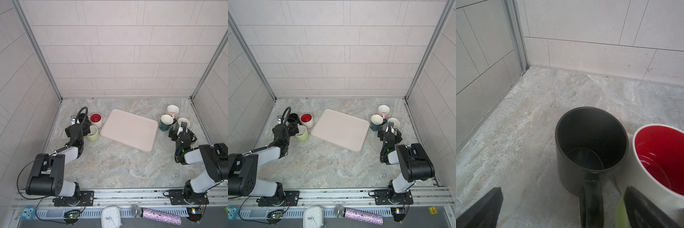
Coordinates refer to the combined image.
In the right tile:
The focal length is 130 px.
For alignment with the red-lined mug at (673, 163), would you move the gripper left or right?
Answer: right
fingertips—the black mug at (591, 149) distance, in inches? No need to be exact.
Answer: 6 in
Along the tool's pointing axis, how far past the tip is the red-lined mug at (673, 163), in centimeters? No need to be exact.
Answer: 7 cm
